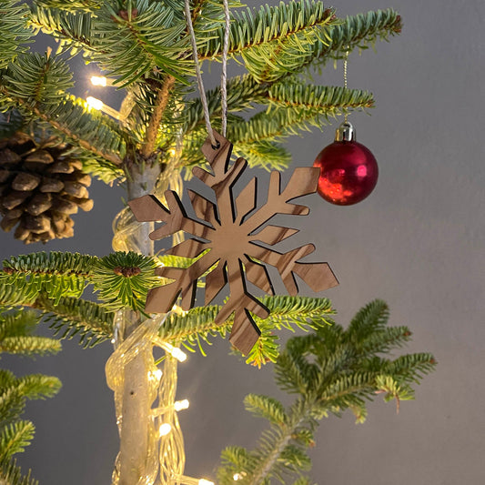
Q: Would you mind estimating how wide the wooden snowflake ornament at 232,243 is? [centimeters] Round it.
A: 9 cm
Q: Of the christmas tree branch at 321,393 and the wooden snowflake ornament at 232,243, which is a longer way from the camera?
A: The christmas tree branch
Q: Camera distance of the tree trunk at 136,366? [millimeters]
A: 381 mm
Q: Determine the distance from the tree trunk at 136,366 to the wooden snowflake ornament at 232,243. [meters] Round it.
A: 0.09 m
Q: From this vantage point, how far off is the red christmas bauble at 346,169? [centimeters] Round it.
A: 43 cm
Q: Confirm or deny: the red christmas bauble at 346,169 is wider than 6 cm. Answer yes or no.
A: No
